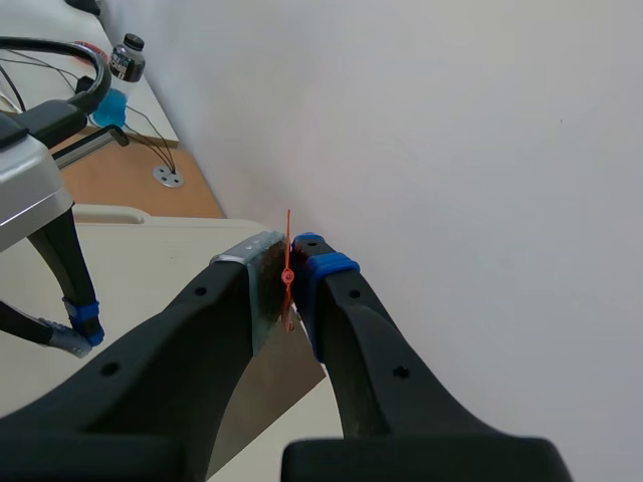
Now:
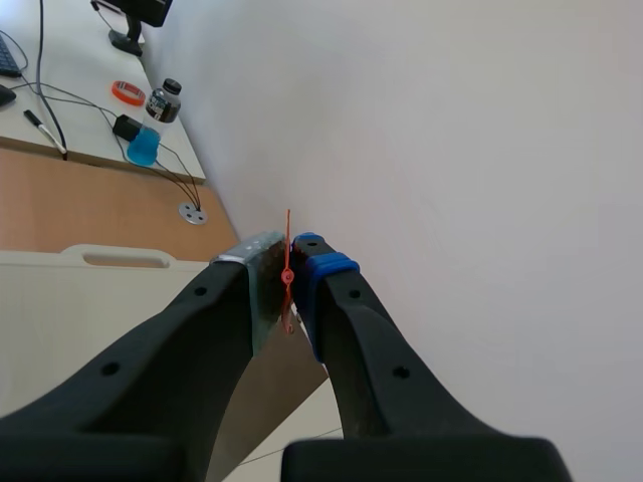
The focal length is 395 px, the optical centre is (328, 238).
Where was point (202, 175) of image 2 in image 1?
[174, 137]
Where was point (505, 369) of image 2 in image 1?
[483, 305]
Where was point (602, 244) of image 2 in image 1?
[572, 176]
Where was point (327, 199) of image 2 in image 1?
[302, 152]
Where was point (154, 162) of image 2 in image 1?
[123, 125]
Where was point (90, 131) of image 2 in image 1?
[51, 94]
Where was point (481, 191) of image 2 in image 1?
[455, 132]
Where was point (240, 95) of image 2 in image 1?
[208, 51]
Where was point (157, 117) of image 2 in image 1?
[121, 77]
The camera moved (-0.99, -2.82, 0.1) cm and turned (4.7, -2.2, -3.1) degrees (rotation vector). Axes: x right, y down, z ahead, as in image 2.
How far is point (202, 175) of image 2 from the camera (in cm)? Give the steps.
In image 1: (174, 137)
Lens distortion: small
Corrected for the turn = (174, 137) rotated by (-4.7, 2.2, 3.1) degrees = (198, 165)
Shift in y = 165 - 175 = -10 px
Pixels from centre = 165 - 238 = -73 px
Depth = (focal length · move down - pixels from centre · move ahead) / shift = (395 · (-2.82) - (-73) · 0.1) / (-10) = (-1113.9 - (-7.3)) / (-10) = -1106.6 / (-10) = 110.7 cm
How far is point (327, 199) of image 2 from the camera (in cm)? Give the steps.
In image 1: (302, 152)
Lens distortion: small
Corrected for the turn = (302, 152) rotated by (-4.7, 2.2, 3.1) degrees = (321, 185)
Shift in y = 185 - 199 = -14 px
Pixels from centre = 185 - 238 = -53 px
Depth = (focal length · move down - pixels from centre · move ahead) / shift = (395 · (-2.82) - (-53) · 0.1) / (-14) = (-1113.9 - (-5.3)) / (-14) = -1108.6 / (-14) = 79.2 cm
